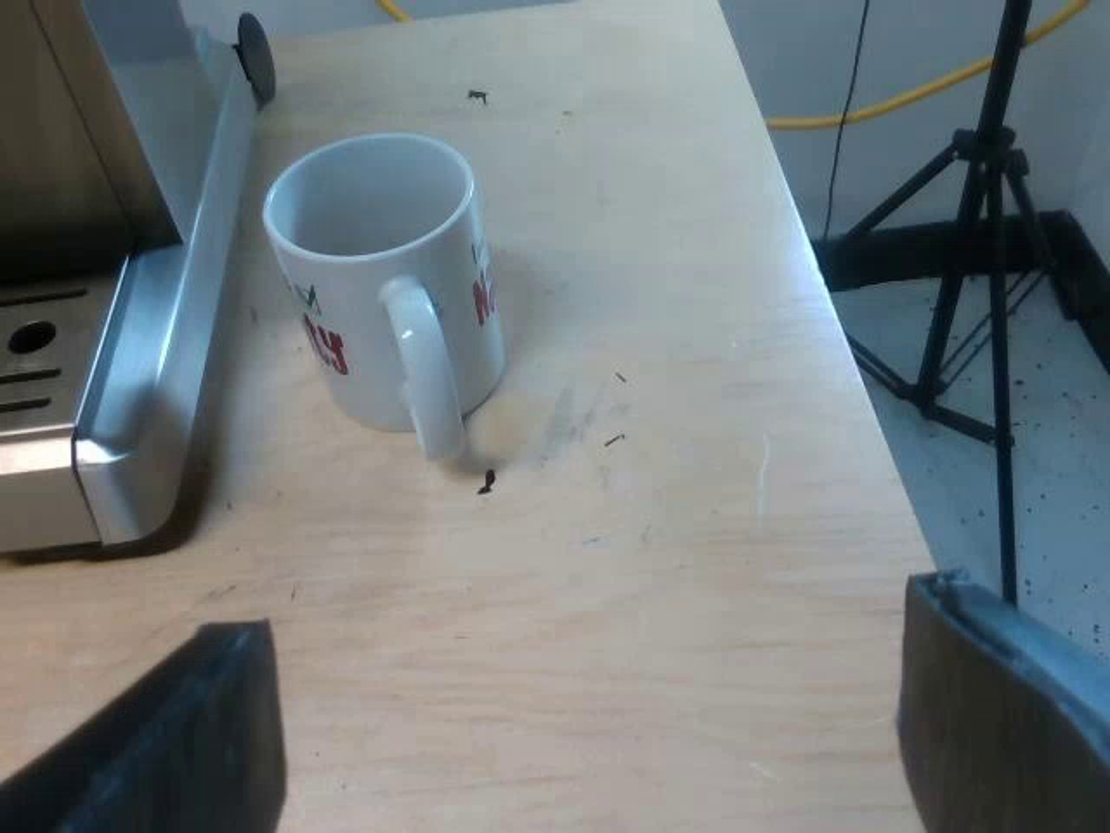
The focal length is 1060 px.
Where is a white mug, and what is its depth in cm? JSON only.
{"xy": [372, 261], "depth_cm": 38.3}
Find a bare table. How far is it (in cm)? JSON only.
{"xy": [694, 573], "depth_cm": 39.3}
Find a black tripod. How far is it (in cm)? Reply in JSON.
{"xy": [972, 224], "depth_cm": 121.8}
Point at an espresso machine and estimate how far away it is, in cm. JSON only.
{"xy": [106, 382], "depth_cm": 40.4}
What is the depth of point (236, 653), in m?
0.100
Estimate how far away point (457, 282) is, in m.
0.409
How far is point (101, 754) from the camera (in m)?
0.080
